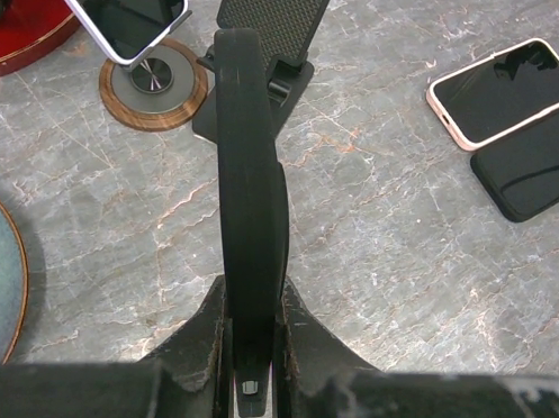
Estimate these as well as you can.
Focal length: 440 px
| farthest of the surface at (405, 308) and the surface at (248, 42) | the surface at (405, 308) |
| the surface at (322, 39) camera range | 43.5 cm |
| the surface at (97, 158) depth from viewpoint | 36.2 cm |
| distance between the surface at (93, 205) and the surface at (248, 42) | 27.8 cm |
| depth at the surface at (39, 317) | 31.5 cm |
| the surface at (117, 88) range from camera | 37.5 cm |
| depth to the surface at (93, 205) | 34.9 cm |
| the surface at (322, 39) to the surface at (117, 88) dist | 19.9 cm |
